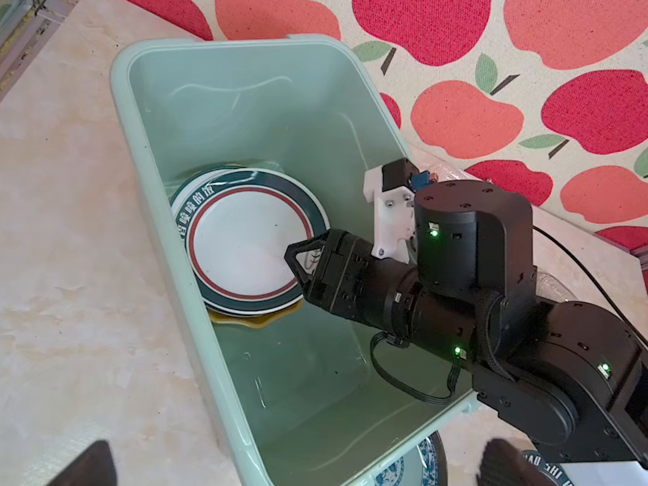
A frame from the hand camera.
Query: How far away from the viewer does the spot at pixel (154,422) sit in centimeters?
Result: 39.4
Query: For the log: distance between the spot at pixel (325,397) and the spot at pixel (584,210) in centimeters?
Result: 66.9
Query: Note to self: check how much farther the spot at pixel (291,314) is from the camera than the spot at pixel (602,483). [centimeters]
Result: 25.2
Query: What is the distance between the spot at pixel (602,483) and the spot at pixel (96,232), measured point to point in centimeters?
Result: 47.6
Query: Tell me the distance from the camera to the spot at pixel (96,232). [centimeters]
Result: 43.4
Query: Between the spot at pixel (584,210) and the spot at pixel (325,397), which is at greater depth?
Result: spot at pixel (584,210)
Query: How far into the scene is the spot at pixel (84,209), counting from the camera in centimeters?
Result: 43.7
